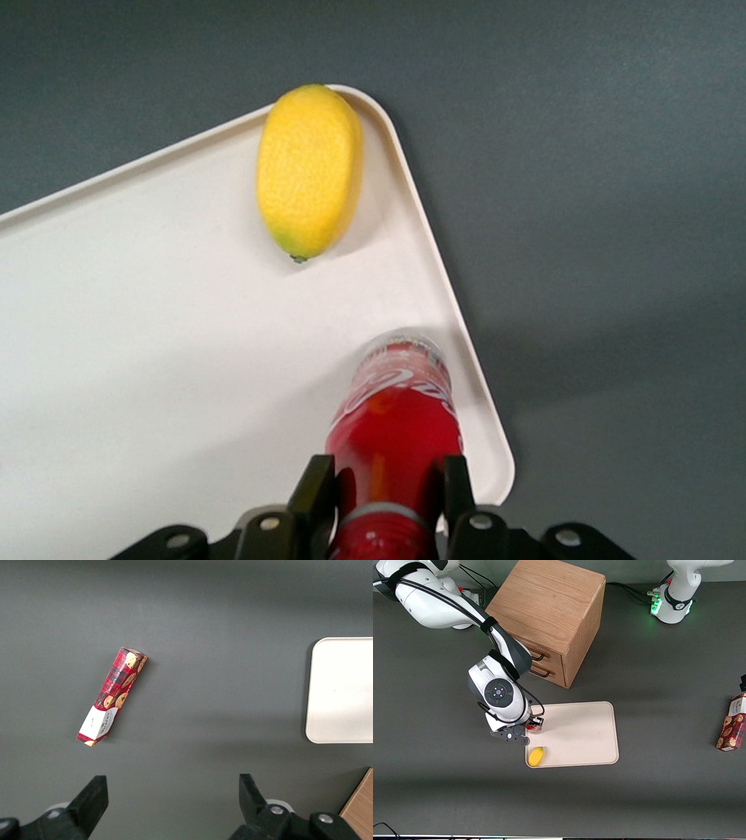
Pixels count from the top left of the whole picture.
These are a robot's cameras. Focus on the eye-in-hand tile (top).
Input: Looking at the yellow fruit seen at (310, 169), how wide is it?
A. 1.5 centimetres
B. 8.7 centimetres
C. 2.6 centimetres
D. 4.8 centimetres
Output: D.
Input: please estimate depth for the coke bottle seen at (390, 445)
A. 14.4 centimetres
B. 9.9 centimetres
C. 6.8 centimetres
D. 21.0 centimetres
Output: A.
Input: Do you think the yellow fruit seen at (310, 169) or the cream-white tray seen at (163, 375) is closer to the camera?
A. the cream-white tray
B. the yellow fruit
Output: B.
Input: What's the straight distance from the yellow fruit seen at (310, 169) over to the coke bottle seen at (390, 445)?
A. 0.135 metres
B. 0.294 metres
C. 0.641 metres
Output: A.
